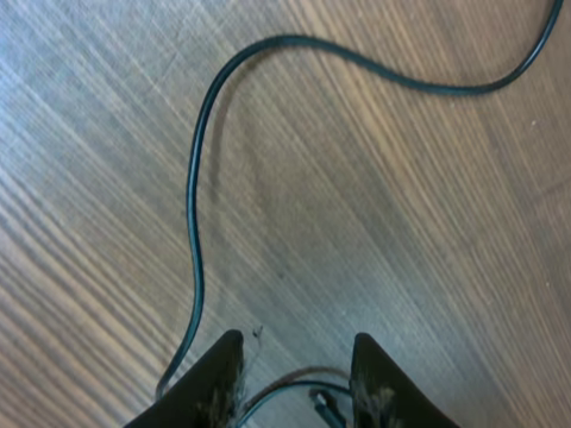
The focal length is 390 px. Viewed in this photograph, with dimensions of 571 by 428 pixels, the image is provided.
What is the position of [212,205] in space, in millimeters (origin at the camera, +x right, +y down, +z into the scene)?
(-31, -4, 165)

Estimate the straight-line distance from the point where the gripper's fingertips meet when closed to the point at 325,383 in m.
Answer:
0.121

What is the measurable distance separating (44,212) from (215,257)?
0.231 ft

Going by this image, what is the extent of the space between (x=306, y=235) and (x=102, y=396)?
0.127 meters

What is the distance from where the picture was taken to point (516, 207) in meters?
0.182

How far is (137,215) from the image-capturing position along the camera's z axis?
163mm

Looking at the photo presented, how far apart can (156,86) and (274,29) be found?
0.049 m

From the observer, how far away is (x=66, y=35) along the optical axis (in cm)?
13.9

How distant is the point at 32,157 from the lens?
0.152m

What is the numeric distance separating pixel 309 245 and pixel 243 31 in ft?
0.303

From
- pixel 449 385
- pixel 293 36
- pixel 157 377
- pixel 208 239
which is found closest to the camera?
pixel 293 36

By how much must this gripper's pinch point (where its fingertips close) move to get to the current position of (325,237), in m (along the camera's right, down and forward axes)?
(0.015, -0.023, 0.080)

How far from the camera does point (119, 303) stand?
0.575ft

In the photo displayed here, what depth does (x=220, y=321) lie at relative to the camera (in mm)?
184

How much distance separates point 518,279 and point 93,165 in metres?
0.209

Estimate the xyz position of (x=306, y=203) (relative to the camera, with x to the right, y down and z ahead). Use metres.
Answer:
(0.009, -0.004, 0.169)

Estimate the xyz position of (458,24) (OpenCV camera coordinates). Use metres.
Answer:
(0.070, -0.077, 0.152)

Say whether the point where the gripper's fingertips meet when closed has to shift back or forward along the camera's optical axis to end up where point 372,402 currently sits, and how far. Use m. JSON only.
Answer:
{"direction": "back", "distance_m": 0.025}

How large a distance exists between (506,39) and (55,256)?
209 mm

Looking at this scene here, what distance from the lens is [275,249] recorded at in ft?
0.573

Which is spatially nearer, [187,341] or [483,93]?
[483,93]

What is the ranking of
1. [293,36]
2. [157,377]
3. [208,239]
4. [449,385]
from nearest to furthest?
[293,36] < [208,239] < [157,377] < [449,385]

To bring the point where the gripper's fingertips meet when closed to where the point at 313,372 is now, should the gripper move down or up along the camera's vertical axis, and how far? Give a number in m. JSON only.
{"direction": "down", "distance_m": 0.049}

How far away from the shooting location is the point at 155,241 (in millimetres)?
168

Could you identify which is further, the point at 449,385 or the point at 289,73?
the point at 449,385

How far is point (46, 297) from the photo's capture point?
0.171 metres

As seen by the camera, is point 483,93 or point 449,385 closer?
point 483,93
